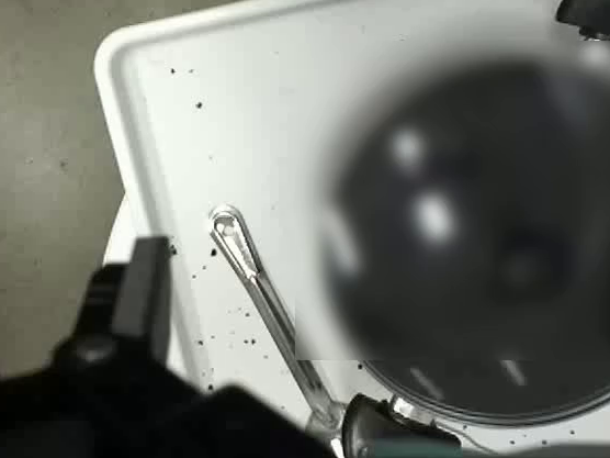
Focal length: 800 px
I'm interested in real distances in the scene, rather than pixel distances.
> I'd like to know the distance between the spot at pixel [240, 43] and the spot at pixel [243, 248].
168 millimetres
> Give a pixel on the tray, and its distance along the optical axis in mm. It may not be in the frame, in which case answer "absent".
[256, 121], 637 millimetres
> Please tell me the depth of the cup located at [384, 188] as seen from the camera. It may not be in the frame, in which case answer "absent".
absent
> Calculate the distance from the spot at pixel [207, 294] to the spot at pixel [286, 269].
70 millimetres
